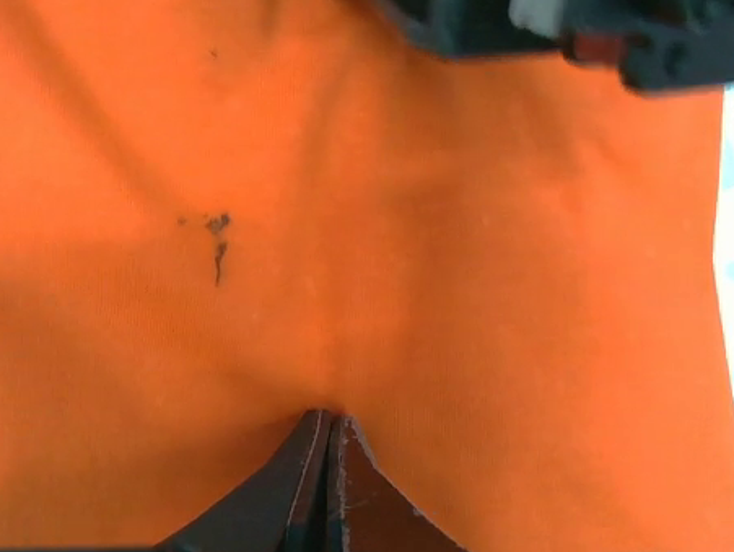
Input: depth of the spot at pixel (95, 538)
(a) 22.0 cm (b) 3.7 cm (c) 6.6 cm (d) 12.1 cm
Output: d
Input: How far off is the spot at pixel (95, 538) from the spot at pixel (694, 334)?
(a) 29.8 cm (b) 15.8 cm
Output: b
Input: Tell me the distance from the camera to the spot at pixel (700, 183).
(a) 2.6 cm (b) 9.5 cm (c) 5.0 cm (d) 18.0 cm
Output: d
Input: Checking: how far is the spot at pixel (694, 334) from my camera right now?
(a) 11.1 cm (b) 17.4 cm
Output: b
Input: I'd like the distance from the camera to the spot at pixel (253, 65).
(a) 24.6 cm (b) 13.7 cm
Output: b
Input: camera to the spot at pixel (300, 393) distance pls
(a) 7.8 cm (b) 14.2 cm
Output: b
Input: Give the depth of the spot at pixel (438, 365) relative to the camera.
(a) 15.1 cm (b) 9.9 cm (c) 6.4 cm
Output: a
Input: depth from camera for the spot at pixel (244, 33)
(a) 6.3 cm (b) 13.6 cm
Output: b
